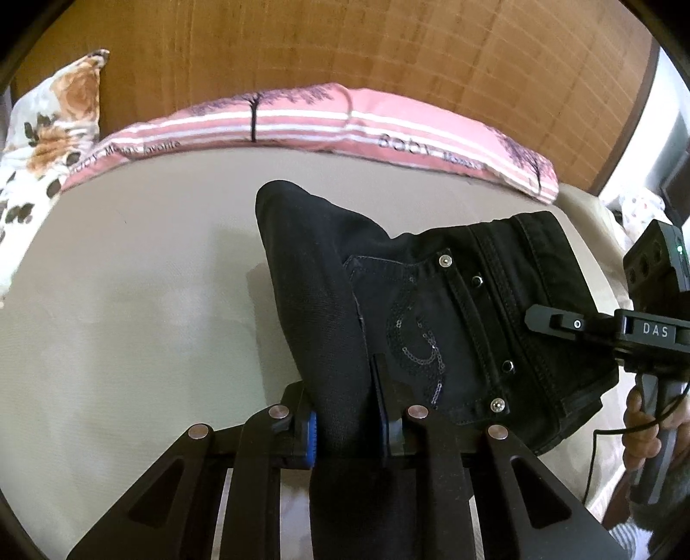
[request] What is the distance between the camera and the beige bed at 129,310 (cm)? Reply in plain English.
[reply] I'd say 19.0 cm.
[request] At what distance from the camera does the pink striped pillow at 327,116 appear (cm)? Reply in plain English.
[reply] The camera is 32.7 cm from the pink striped pillow at 327,116.
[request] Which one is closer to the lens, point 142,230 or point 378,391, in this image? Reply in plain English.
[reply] Point 378,391 sits closer.
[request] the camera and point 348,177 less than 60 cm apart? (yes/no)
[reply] yes
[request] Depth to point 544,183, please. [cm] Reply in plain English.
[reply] Approximately 45.0 cm.
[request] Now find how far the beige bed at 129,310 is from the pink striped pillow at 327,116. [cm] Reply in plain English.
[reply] roughly 35.4 cm
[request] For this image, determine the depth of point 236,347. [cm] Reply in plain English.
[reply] 19.9 cm, roughly.
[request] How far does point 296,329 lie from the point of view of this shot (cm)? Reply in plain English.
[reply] 10.4 cm, roughly.
